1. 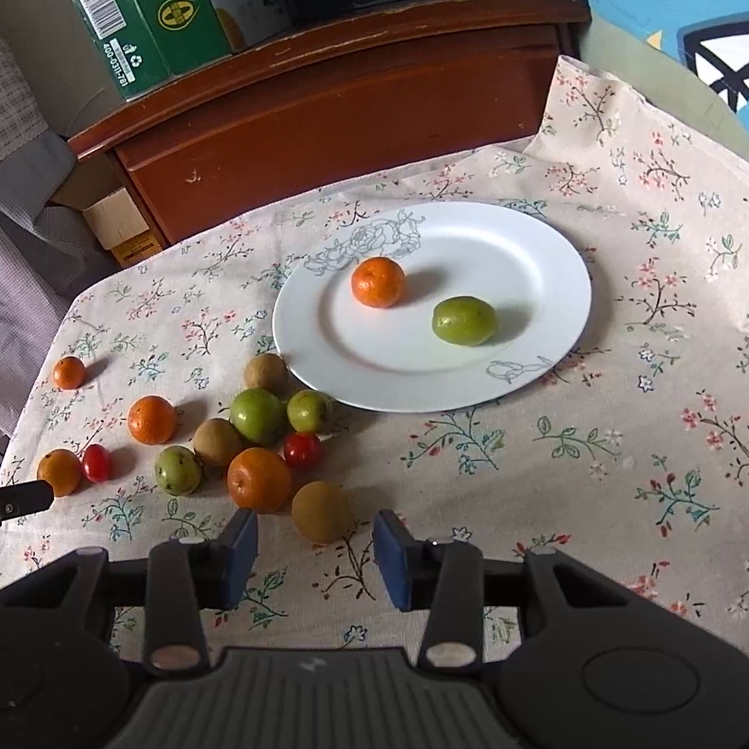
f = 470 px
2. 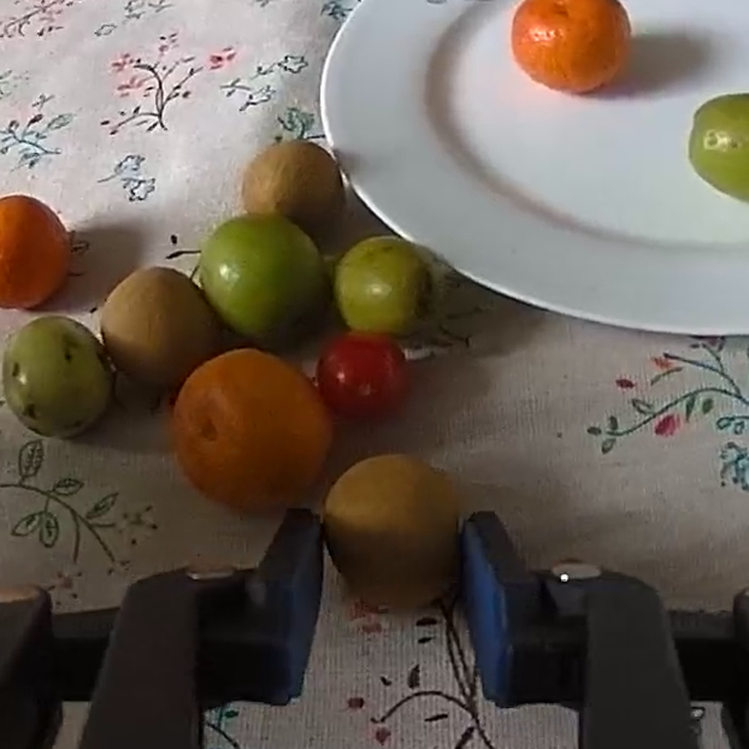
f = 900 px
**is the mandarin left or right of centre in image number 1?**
left

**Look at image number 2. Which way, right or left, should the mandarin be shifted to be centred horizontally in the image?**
left

